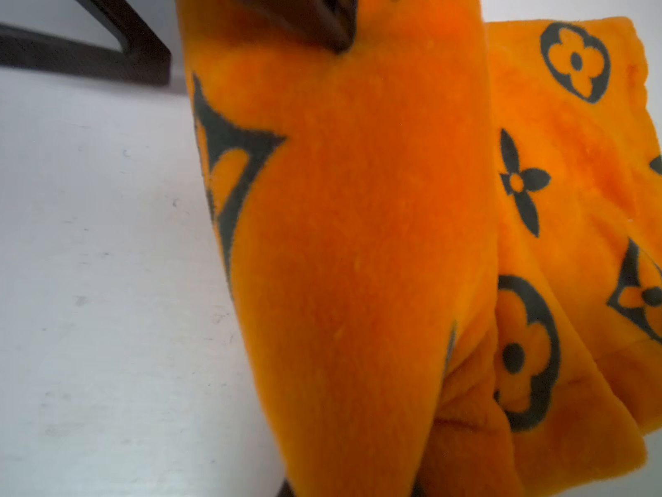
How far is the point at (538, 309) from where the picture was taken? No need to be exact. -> About 5 inches
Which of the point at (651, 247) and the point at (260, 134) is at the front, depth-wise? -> The point at (260, 134)
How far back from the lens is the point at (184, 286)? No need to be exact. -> About 5 inches
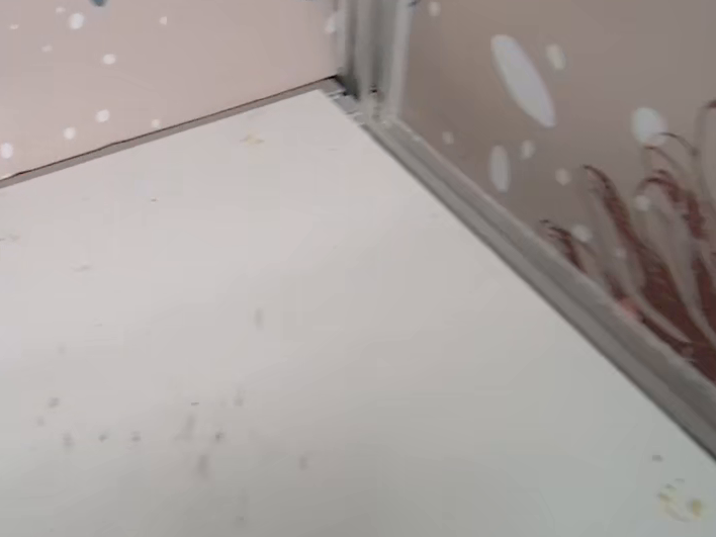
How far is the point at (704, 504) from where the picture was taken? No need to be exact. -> About 13 inches
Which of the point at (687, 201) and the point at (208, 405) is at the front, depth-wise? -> The point at (208, 405)
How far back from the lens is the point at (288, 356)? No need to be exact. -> About 14 inches
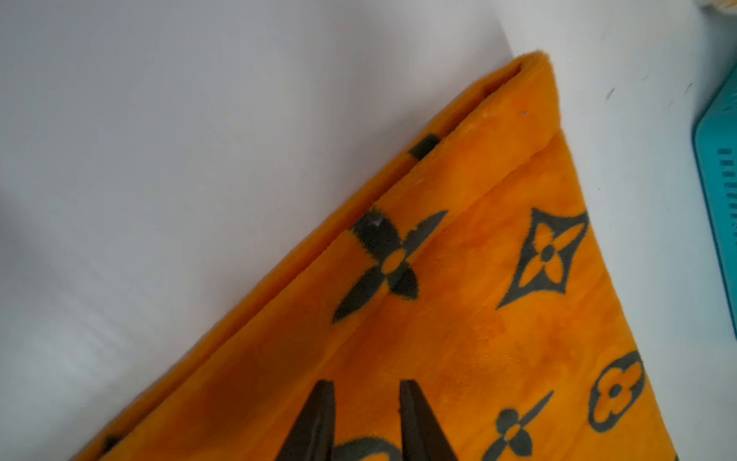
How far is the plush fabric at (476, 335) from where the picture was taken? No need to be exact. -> About 5 inches
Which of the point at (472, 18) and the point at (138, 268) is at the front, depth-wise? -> The point at (138, 268)
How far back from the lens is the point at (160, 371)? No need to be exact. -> About 4 inches
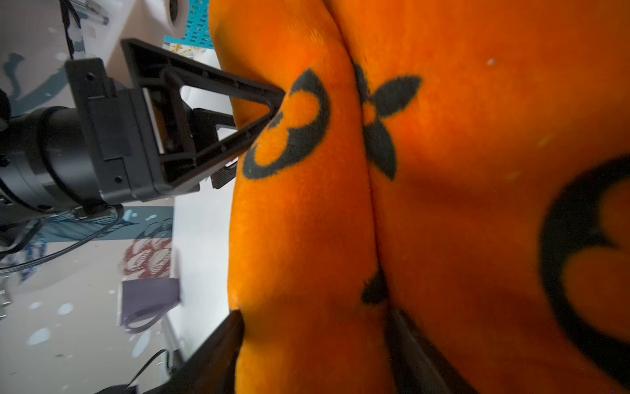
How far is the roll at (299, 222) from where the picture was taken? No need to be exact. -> About 4 inches
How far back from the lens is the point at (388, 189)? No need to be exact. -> About 4 inches
